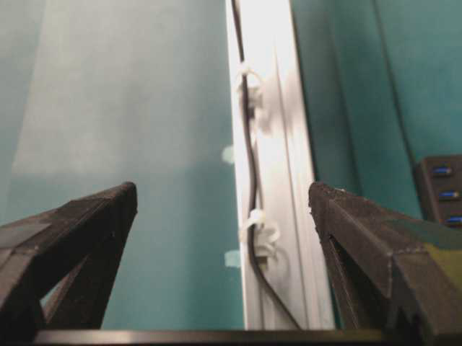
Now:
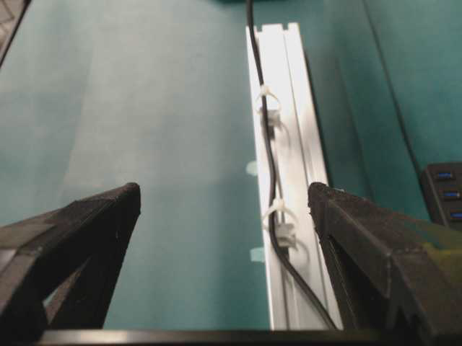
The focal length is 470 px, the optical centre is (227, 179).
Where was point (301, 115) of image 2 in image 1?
[285, 91]
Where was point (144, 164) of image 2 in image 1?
[105, 146]
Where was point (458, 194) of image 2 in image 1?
[456, 194]
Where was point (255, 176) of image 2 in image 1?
[232, 165]
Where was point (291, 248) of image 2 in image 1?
[270, 258]
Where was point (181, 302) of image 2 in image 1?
[147, 313]
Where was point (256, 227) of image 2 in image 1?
[232, 227]
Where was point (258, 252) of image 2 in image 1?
[234, 256]
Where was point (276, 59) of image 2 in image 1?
[258, 23]
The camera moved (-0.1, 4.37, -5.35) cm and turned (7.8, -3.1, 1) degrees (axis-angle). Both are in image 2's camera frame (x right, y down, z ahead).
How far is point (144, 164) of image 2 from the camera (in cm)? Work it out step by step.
Same point in image 1: (105, 146)
Lens distortion: small
Corrected for the turn = (105, 146) rotated by (-7.8, 3.1, -1) degrees = (132, 212)
Parallax in y = 212 − 164 = 48 px
Pixels from centre = 212 − 179 = 33 px
Depth = (focal length × move down − pixels from centre × move ahead) / parallax = (470 × 4.37 − 33 × (-5.35)) / 48 = (2053.9 − (-176.55)) / 48 = 2230.45 / 48 = 46.5 cm
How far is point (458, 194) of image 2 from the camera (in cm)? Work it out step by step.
Same point in image 1: (456, 194)
Lens distortion: small
Corrected for the turn = (456, 194) rotated by (-7.8, 3.1, -1) degrees = (493, 256)
Parallax in y = 256 − 194 = 62 px
Pixels from centre = 256 − 179 = 77 px
Depth = (focal length × move down − pixels from centre × move ahead) / parallax = (470 × 4.37 − 77 × (-5.35)) / 62 = (2053.9 − (-411.95)) / 62 = 2465.85 / 62 = 39.8 cm
